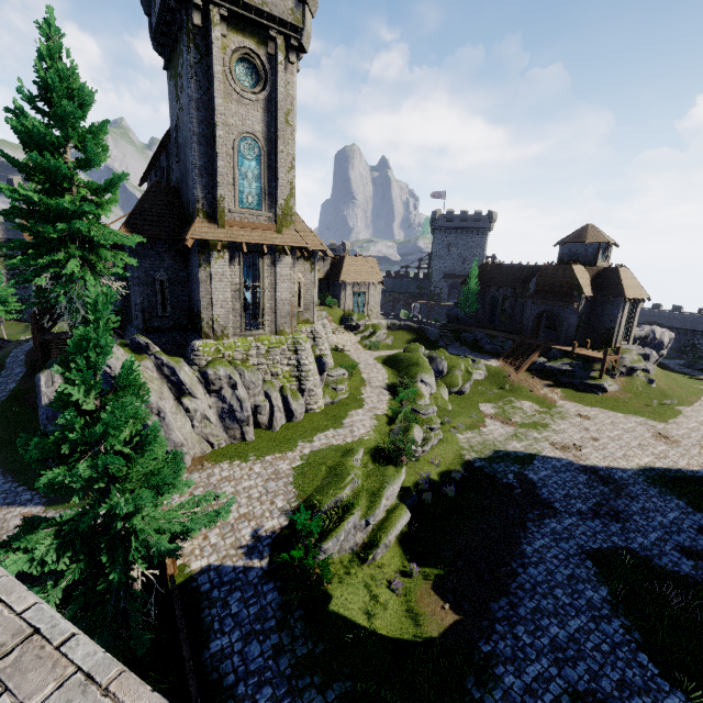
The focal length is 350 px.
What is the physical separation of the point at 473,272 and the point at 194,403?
4368cm

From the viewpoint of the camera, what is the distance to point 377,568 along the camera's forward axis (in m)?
14.2

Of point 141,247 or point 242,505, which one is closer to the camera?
point 242,505

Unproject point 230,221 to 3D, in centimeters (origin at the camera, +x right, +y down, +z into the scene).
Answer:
(-678, -727, 1964)

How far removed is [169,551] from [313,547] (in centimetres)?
566

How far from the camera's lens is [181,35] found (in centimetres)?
1742

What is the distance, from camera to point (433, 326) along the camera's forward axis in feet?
161

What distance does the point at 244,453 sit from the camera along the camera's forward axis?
1859 cm

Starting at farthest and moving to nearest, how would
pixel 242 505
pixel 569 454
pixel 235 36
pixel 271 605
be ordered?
1. pixel 569 454
2. pixel 235 36
3. pixel 242 505
4. pixel 271 605

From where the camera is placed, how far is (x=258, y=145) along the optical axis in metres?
19.7

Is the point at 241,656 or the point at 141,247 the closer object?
the point at 241,656

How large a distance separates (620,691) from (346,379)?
20530 mm

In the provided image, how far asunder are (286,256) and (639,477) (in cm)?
2623

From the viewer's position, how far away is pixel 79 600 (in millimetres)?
9844

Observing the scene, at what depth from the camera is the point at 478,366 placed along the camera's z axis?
3809cm

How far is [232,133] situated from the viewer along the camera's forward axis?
18.8m

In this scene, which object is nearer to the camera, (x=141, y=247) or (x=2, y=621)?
(x=2, y=621)

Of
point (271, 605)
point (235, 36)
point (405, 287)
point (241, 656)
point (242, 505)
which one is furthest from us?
point (405, 287)

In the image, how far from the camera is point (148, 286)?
68.2 feet

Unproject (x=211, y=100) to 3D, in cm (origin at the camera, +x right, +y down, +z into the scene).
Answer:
(-718, -1286, 1802)

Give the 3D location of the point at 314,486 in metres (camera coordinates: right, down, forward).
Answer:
(-1.70, 6.21, 16.22)

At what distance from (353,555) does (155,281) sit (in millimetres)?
18252

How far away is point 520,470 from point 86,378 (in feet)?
74.3
